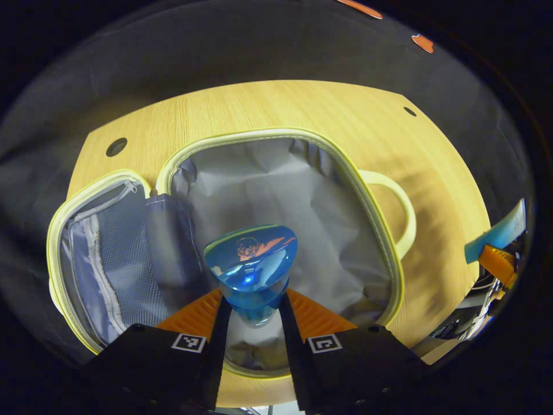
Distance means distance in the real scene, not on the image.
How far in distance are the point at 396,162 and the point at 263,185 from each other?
302mm

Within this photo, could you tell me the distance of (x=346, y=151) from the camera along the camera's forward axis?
0.324 meters

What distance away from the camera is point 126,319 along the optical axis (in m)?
0.136

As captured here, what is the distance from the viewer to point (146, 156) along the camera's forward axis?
0.863ft

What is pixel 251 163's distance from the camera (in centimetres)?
25.6

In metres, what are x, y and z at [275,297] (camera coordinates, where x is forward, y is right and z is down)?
(0.104, 0.001, 0.064)

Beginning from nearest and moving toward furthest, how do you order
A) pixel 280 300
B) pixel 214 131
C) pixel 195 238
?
1. pixel 280 300
2. pixel 195 238
3. pixel 214 131

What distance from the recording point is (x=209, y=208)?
23.8cm

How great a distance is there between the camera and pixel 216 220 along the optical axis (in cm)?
23.4

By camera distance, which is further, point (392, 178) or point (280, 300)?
point (392, 178)

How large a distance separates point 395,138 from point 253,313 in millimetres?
498

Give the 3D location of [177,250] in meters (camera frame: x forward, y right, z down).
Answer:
(0.158, -0.097, 0.048)

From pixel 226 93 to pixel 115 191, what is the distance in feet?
1.129

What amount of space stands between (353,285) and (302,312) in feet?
0.503

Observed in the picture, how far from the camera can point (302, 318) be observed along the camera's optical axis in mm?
94

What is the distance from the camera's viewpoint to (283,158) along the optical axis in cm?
26.5

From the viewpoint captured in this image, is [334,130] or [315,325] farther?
[334,130]

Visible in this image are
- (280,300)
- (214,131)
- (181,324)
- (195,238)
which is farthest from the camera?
(214,131)

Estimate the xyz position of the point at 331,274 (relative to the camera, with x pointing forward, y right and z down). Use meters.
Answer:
(0.228, 0.077, 0.101)

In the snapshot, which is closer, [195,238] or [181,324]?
[181,324]

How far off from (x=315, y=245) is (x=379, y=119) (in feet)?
1.385

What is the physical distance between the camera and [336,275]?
0.227 meters

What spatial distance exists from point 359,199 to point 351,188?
0.066 ft
